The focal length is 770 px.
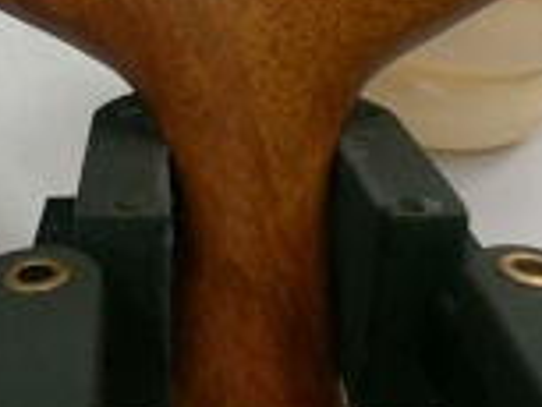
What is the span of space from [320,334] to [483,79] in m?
0.200

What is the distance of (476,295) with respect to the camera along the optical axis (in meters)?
0.070

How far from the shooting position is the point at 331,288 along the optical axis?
0.083m

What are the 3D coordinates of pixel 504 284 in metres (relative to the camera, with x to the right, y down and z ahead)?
(0.020, 0.007, 0.071)

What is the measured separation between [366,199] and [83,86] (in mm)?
230

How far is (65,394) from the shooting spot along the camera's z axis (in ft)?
0.168

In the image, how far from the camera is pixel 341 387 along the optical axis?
8.5 centimetres

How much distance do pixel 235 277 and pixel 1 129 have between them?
0.206 meters

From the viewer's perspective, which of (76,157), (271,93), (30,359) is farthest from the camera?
(76,157)

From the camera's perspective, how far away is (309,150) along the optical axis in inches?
3.10

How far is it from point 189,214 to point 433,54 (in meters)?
0.191

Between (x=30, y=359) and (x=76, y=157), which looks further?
(x=76, y=157)

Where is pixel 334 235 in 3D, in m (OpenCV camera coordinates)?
(0.006, 0.003, 0.083)

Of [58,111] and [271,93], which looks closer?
[271,93]

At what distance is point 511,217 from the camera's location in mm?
268

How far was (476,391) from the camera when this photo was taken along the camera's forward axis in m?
0.069

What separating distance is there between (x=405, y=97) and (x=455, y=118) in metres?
0.018

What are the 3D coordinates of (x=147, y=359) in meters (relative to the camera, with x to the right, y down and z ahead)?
(-0.012, 0.015, 0.073)

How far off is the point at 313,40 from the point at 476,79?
19.9 cm

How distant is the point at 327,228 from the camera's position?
0.083 m

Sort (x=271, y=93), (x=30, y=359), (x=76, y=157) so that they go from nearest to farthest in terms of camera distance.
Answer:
(x=30, y=359) < (x=271, y=93) < (x=76, y=157)

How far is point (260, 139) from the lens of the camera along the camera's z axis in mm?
77
